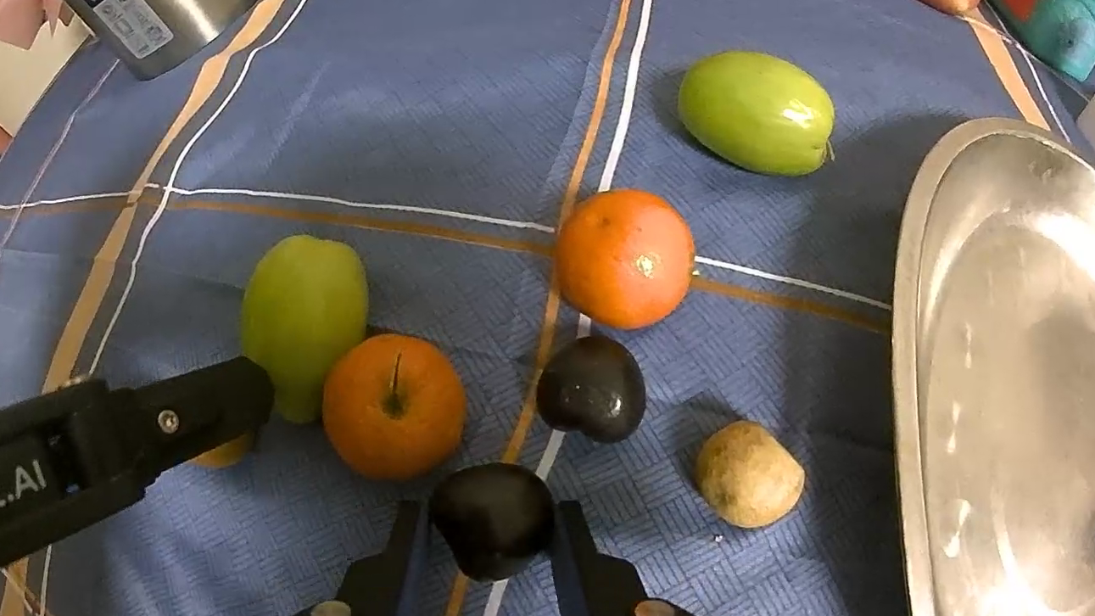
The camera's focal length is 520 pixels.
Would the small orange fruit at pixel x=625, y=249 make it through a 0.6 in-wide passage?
no
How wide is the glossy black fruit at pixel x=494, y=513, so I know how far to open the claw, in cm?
2.6 cm
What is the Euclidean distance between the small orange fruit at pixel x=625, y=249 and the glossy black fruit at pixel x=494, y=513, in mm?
67 mm
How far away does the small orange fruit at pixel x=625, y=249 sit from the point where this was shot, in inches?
4.5 in
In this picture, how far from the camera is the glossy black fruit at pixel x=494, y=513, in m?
0.111 m
